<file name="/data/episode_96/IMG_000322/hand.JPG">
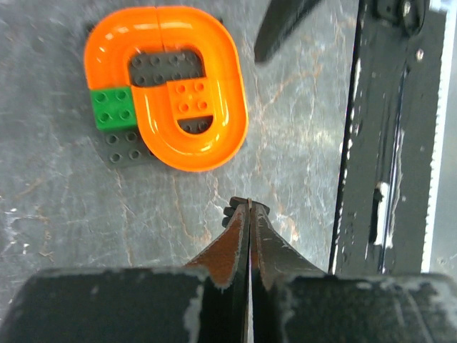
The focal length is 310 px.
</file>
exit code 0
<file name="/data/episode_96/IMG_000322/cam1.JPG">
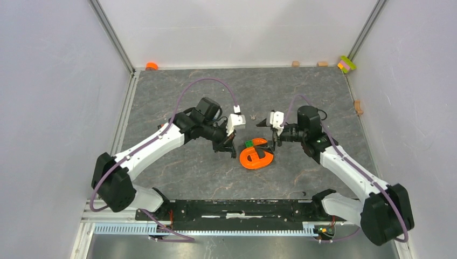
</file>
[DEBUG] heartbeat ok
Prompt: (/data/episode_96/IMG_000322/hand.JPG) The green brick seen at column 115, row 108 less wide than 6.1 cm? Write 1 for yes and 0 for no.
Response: 1

